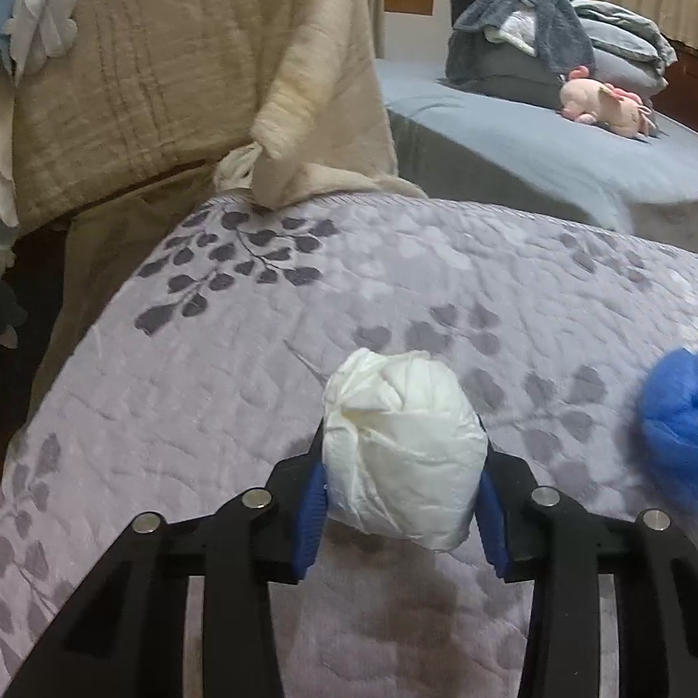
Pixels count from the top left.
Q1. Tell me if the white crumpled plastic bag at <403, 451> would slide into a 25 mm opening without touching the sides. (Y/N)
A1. N

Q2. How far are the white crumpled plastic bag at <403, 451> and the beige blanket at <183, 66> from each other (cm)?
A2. Close to 37.6 cm.

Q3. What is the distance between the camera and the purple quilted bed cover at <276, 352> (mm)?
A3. Estimated at 195 mm.

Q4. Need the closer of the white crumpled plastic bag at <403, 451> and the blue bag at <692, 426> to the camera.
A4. The white crumpled plastic bag.

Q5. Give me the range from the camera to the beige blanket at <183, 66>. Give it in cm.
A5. About 24.9 cm.

